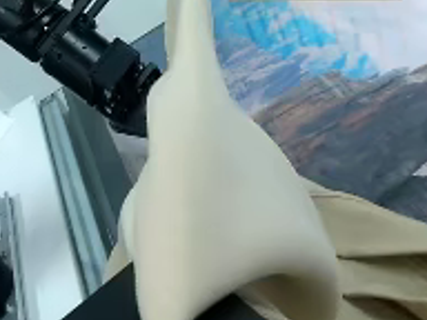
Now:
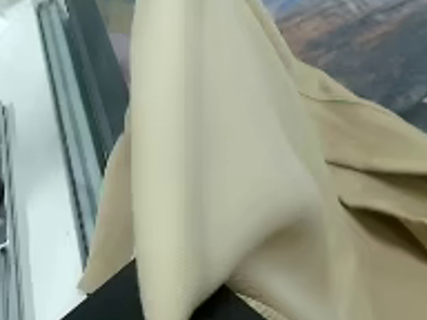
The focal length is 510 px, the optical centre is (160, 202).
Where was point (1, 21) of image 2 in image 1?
[5, 118]
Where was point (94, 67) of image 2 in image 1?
[94, 154]
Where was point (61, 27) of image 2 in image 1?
[62, 120]
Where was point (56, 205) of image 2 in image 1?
[65, 288]
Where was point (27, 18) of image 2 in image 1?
[30, 114]
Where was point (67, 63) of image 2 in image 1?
[69, 152]
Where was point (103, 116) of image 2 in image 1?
[105, 199]
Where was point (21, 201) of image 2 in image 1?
[30, 287]
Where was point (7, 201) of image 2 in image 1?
[18, 288]
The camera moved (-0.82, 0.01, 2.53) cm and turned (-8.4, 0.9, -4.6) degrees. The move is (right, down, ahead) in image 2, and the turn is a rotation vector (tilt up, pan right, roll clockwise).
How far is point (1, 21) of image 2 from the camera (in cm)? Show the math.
Match in image 1: (5, 118)
Lens distortion: small
Corrected for the turn = (5, 118) rotated by (8.4, -0.9, 4.6) degrees = (1, 25)
Parallax in y = 25 - 21 = 4 px, too small to triangulate
Estimated depth ≈ 104.8 cm
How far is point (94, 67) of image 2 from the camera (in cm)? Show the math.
Match in image 1: (94, 154)
Lens distortion: small
Corrected for the turn = (94, 154) rotated by (8.4, -0.9, 4.6) degrees = (91, 71)
Parallax in y = 71 - 67 = 4 px, too small to triangulate
Estimated depth ≈ 81.4 cm
